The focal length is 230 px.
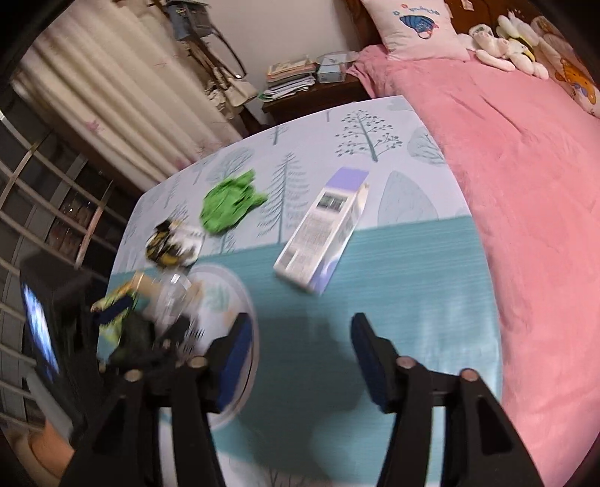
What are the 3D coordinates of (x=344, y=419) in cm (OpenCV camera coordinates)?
(3.3, 12.4, 14.1)

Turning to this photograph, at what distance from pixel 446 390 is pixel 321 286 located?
0.439 ft

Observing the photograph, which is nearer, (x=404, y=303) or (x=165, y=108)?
(x=404, y=303)

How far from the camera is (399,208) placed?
0.198 m

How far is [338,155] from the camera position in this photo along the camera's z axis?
0.847ft

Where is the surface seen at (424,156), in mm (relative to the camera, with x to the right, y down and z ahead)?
(137, -112, 210)

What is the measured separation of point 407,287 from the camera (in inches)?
6.57

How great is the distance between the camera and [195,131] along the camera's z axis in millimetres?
650

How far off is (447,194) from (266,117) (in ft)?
3.999

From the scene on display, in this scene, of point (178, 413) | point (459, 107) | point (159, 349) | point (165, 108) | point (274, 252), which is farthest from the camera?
point (165, 108)

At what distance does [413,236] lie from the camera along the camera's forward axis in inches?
7.14

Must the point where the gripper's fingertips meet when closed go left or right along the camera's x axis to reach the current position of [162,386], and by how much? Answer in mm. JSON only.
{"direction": "left", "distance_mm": 53}

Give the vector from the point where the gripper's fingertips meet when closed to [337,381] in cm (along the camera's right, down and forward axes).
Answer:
(2.7, 5.9, 2.8)

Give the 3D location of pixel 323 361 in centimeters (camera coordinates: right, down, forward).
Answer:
(1.8, 8.2, 16.8)

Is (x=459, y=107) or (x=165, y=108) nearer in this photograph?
(x=459, y=107)

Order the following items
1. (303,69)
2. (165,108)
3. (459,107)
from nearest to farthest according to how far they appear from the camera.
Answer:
1. (459,107)
2. (165,108)
3. (303,69)

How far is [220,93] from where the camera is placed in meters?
0.716

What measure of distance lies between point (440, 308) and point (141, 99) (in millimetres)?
834

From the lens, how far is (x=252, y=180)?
29.6cm

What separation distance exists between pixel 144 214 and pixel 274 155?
0.340m

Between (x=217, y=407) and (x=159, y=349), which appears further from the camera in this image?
(x=159, y=349)

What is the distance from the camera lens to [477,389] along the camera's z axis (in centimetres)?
5.3

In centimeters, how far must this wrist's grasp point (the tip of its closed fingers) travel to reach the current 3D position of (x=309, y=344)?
6.1

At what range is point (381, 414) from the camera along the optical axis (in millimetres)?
132

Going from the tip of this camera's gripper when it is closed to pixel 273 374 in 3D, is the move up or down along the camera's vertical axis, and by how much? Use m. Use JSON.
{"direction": "down", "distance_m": 0.064}

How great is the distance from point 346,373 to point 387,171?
7.85 inches

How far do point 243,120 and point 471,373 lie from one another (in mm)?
1269
